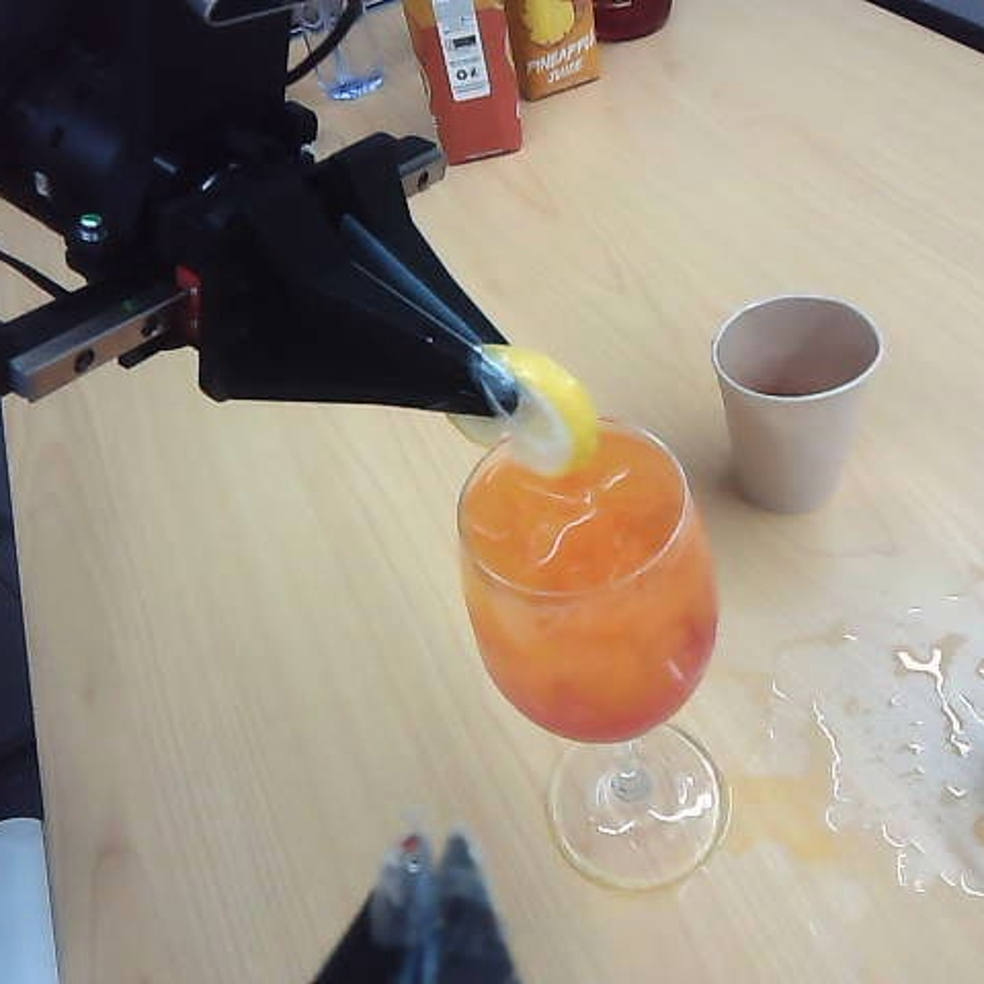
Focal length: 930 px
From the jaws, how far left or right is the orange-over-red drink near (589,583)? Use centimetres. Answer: 2.2 centimeters to the right
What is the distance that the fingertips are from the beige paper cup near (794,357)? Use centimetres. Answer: 41.9 centimeters
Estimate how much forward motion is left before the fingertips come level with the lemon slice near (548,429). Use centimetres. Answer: 15.9 centimeters
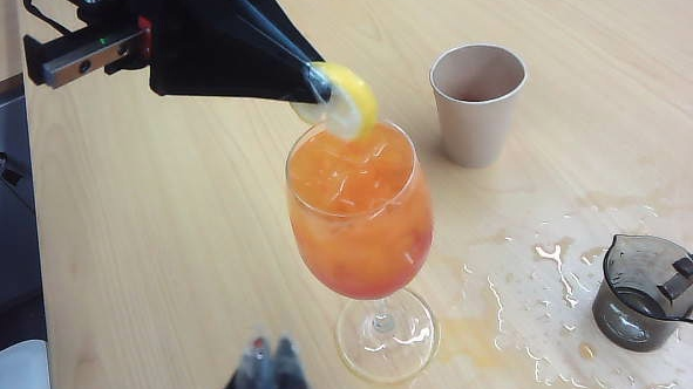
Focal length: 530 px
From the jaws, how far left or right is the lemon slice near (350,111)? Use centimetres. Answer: 1.8 centimeters to the right
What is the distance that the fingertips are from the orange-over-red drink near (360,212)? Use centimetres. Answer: 14.6 centimeters
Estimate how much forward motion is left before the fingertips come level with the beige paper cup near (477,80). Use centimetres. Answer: 37.8 centimeters
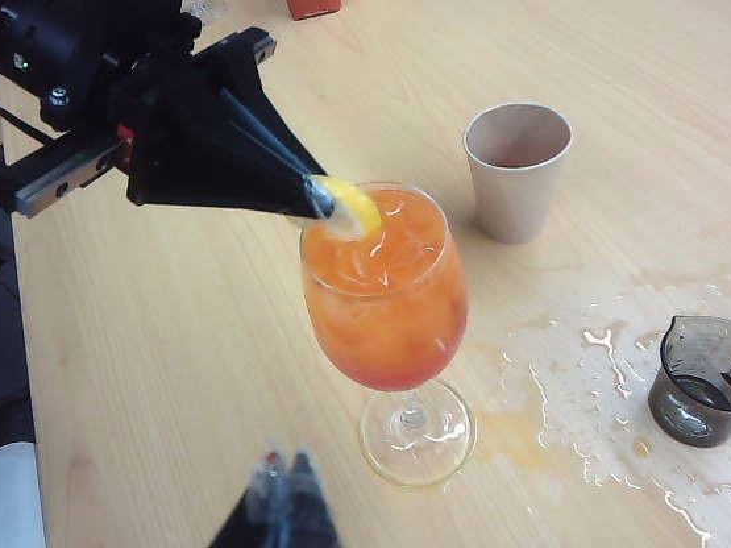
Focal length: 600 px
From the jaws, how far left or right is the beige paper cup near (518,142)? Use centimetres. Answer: 13.7 centimeters to the right
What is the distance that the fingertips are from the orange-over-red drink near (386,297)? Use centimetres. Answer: 14.5 centimeters
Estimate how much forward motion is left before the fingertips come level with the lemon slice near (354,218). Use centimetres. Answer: 16.0 centimeters
